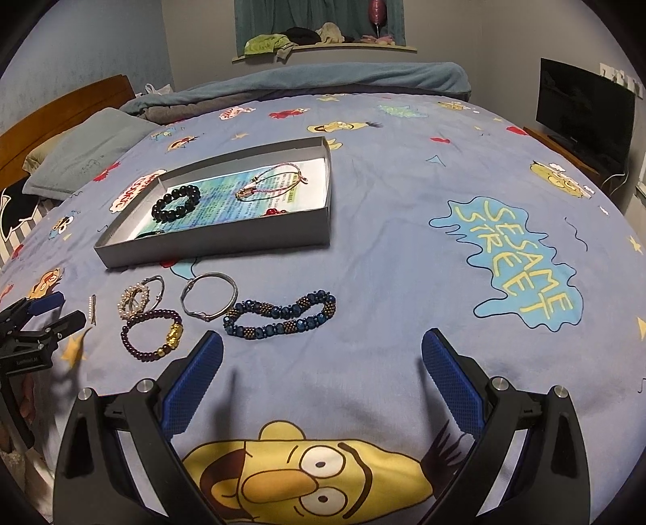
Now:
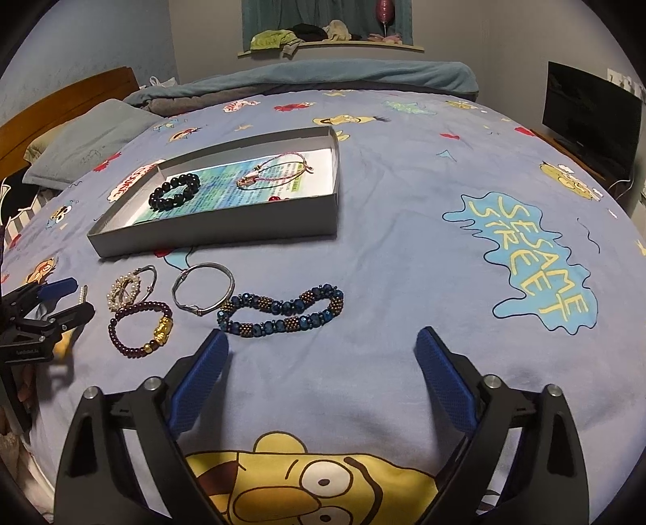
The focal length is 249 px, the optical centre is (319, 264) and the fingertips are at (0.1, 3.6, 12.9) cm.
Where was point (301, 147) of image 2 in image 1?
[296, 157]
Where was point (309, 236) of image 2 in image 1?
[305, 246]
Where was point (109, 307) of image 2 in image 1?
[120, 315]
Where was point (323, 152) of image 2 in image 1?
[317, 162]
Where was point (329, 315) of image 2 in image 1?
[323, 317]
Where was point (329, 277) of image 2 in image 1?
[323, 283]
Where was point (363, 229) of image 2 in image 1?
[354, 237]
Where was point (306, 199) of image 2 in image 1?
[300, 213]
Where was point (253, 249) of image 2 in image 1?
[254, 259]
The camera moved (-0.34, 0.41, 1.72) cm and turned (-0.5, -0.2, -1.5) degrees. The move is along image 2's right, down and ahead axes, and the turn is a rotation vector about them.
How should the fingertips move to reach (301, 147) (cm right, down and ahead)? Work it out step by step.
Same point in image 1: (296, 157)
Lens distortion: small
With the camera's turn undone = (296, 157) rotated by (0.5, 0.2, 1.5) degrees = (300, 154)
Disparity in y = 154 - 147 = 7 px, too small to triangulate
Depth by eye ≈ 31.2 cm
Right of the camera ≈ -2.5 cm
Down from the camera ≈ -16.0 cm
Offset = (right, down, depth) - fingertips = (-2.5, -16.0, 31.2) - (0.1, 3.6, 12.9) = (-2.6, -19.6, 18.3) cm
Between the fingers? no
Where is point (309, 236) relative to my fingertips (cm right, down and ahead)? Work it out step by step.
Same point in image 1: (305, 246)
Lens distortion: small
With the camera's turn undone = (305, 246) rotated by (0.5, 0.2, 1.5) degrees = (306, 243)
Disparity in y = 243 - 236 = 7 px, too small to triangulate
Depth by eye ≈ 19.1 cm
Right of the camera = (x - centre x) × depth / focal length = (309 - 319) × 19.1 / 249 = -0.8 cm
Down from the camera = (y - centre y) × depth / focal length = (236 - 264) × 19.1 / 249 = -2.1 cm
Offset = (right, down, depth) - fingertips = (-0.8, -2.1, 19.1) - (0.1, 3.6, 12.9) = (-0.9, -5.7, 6.2) cm
Between the fingers? no
